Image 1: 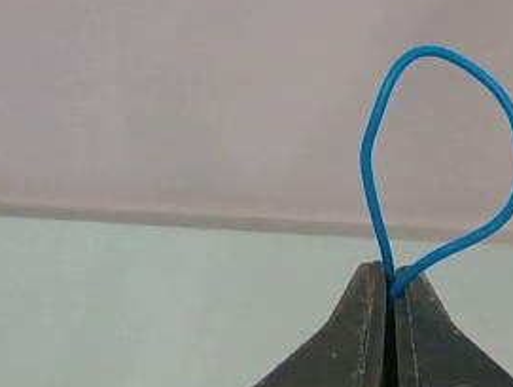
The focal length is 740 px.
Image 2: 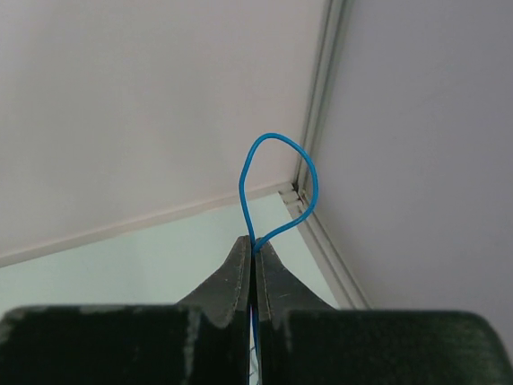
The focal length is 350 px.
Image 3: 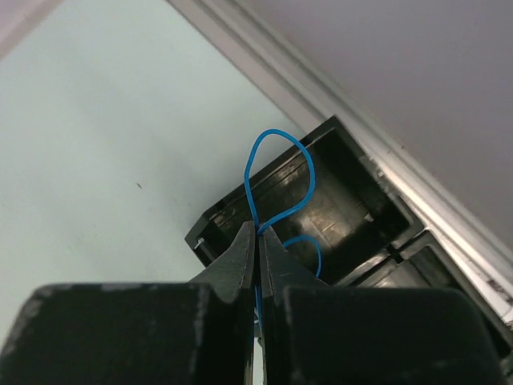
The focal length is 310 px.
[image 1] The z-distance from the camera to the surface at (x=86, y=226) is 90.3 centimetres.
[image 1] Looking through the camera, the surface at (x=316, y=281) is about 75.2 centimetres away.
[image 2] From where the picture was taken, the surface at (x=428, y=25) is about 40.4 centimetres away.
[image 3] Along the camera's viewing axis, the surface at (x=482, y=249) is 34.4 centimetres out.
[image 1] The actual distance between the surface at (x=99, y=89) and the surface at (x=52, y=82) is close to 5.2 centimetres.
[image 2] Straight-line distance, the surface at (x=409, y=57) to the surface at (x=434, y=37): 4.3 centimetres.
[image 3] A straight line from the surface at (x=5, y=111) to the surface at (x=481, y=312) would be 52.8 centimetres long.
